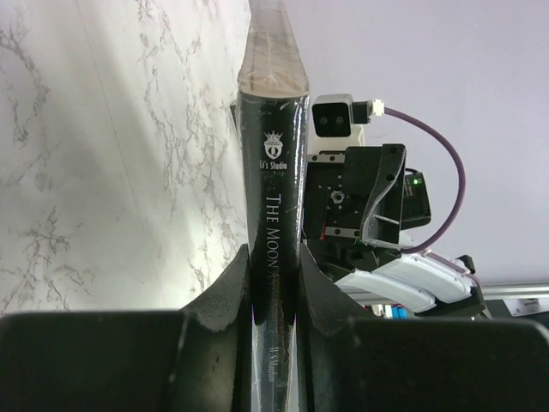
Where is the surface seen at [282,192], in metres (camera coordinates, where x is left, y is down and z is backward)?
(-0.001, -0.004, -0.091)

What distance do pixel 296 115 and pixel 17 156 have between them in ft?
0.66

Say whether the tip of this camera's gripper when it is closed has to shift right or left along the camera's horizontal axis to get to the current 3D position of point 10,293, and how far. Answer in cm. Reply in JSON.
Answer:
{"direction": "left", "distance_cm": 15.0}

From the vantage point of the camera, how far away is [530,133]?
70.8 centimetres

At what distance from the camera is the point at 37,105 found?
0.708 feet

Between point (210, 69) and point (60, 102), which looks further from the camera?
point (210, 69)

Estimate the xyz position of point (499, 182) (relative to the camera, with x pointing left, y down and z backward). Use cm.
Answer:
(-49.7, -5.6, -75.0)

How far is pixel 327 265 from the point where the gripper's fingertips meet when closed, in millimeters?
346

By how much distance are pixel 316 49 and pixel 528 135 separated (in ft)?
1.61

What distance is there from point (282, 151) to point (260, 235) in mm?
29

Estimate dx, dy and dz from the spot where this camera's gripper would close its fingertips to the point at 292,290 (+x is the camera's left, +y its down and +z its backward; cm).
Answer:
(-0.6, 1.0, 3.5)

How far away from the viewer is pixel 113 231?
26.8 cm

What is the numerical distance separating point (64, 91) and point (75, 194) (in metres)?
0.07

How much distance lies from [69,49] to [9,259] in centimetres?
15.6

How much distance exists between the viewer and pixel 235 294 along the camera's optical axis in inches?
3.56

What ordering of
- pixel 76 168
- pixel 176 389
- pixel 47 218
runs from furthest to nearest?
pixel 76 168
pixel 47 218
pixel 176 389

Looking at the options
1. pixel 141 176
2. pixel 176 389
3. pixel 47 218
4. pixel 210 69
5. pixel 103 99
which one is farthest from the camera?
pixel 210 69

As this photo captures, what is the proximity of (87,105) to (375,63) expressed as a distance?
63.5cm

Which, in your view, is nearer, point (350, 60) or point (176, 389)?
point (176, 389)

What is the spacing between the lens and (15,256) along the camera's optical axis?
0.629 ft

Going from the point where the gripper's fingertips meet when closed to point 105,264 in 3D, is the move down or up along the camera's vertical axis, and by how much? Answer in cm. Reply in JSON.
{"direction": "down", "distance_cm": 2.6}

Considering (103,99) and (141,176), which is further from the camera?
(141,176)

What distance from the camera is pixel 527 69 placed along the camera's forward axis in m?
0.67

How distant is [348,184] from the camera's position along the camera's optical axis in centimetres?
34.2

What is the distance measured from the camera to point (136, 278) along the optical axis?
0.942 feet

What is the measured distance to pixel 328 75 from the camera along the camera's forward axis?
751mm

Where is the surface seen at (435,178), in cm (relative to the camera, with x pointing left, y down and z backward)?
(-36.2, -6.5, -77.6)
